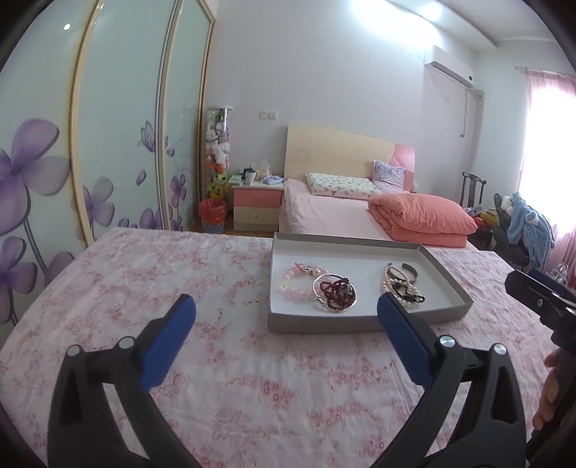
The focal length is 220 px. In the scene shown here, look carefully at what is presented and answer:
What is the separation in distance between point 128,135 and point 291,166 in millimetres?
1539

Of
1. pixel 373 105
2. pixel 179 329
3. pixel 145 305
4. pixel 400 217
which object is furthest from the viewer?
pixel 373 105

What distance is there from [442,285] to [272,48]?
2.379 meters

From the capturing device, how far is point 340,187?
6.008 feet

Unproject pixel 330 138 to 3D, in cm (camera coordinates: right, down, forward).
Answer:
(43.1, -95.9, 202.6)

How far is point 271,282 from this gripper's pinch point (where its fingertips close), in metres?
0.176

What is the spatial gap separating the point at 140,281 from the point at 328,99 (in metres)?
2.255

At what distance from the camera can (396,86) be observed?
182.9 centimetres

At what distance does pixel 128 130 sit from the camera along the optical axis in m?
0.842

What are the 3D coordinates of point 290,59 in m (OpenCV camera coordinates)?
(0.030, -1.740, 1.689)

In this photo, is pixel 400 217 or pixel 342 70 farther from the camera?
pixel 342 70

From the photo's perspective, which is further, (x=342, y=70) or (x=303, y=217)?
(x=342, y=70)

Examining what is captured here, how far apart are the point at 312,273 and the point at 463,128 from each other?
3261 mm

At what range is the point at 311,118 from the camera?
198.7cm

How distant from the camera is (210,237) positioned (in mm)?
440

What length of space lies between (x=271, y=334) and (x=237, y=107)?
219.3 centimetres

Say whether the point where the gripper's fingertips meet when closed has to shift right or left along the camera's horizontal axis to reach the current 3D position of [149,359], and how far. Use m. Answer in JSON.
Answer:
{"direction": "left", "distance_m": 0.048}

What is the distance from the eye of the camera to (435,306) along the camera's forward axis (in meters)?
0.292

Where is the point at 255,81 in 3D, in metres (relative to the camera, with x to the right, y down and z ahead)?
(-0.310, -1.505, 1.779)

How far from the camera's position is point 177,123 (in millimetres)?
1397

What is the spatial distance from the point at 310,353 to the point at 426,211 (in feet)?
4.168

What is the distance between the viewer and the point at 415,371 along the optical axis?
2.42 inches

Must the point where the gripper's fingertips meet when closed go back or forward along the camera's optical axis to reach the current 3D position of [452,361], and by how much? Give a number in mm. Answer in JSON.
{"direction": "back", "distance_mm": 81}

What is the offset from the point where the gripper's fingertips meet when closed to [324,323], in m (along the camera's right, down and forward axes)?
(0.043, 0.066, 0.105)

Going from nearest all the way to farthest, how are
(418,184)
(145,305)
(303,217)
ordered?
1. (145,305)
2. (303,217)
3. (418,184)

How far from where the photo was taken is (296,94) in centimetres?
186.7

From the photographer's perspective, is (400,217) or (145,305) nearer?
(145,305)
